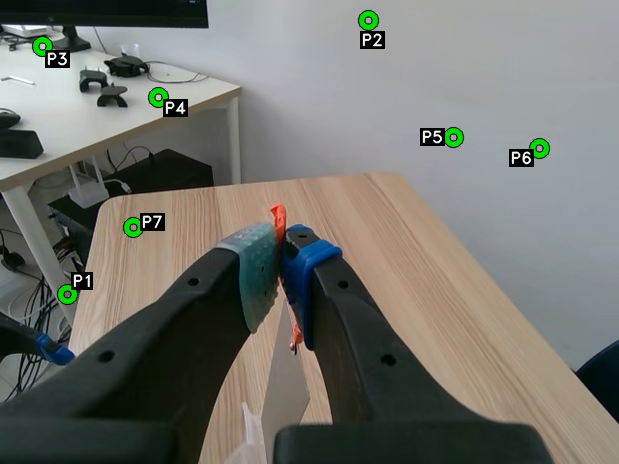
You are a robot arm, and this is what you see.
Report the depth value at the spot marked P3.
1.289 m

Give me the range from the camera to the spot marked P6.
0.778 m

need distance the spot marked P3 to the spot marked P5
1.395 m

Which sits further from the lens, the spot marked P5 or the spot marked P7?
the spot marked P5

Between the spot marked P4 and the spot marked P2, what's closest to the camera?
the spot marked P2

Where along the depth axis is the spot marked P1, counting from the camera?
0.922 m

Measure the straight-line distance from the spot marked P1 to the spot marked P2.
0.963 m

